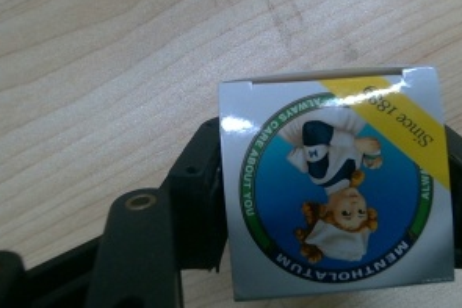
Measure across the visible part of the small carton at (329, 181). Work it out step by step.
True size ~ 4.4 cm
Endpoints: (226, 191), (447, 171)
Size in pixels = sqrt((447 - 226)**2 + (191 - 171)**2) = 222 px
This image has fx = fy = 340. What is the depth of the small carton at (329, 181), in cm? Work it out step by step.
Distance from the camera = focal length * true size / size in pixels = 340 * 4.4 / 222 = 6.7 cm
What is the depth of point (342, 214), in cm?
6.6
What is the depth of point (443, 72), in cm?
12.9
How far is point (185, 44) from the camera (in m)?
0.127
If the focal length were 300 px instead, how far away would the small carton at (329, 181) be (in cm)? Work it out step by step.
Distance from the camera = focal length * true size / size in pixels = 300 * 4.4 / 222 = 5.9 cm
